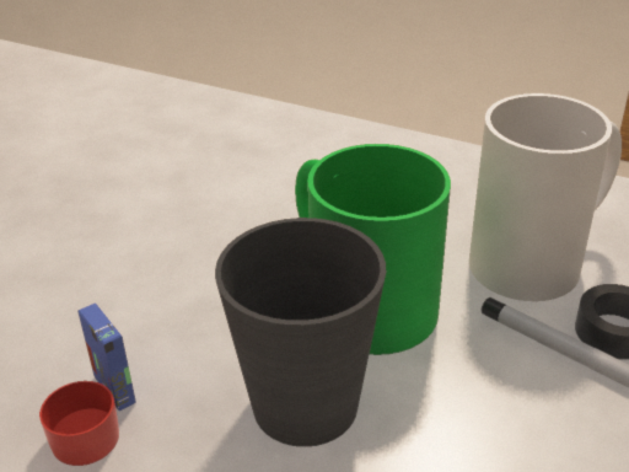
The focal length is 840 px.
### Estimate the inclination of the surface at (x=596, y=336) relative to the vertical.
0°

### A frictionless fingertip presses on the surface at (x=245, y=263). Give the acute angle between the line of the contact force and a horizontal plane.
7°

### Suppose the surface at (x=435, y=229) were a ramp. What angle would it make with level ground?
90°

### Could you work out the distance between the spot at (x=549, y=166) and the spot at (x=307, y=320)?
19.0 cm

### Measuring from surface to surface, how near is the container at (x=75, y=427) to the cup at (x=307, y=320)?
7.0 cm

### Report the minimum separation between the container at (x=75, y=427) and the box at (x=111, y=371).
0.5 cm

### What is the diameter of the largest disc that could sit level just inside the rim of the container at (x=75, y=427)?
3.7 cm

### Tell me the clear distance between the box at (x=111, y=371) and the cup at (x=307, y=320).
6.1 cm

